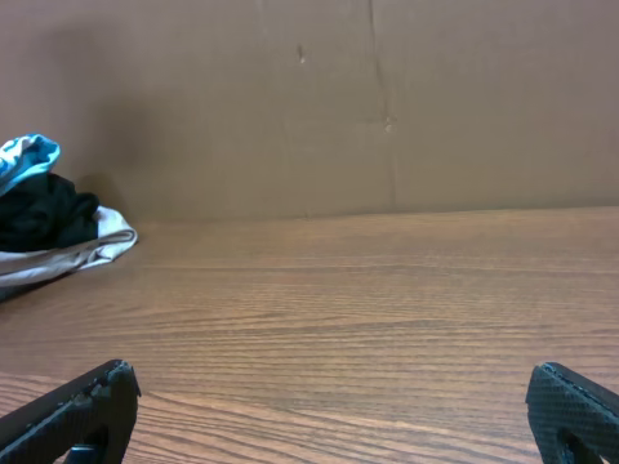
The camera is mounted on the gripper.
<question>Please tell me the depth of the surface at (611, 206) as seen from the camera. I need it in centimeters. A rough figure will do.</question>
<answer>I'd estimate 53 centimeters.</answer>
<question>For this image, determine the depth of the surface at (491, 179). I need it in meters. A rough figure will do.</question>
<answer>The depth is 0.57 meters.</answer>
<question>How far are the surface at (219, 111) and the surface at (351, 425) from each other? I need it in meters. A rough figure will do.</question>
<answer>The distance is about 0.49 meters.</answer>
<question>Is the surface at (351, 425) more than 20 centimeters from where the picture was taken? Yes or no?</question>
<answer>Yes</answer>
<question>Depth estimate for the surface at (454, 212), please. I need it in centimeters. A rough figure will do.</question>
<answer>Approximately 60 centimeters.</answer>
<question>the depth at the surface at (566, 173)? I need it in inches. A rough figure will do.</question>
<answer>Roughly 21 inches.</answer>
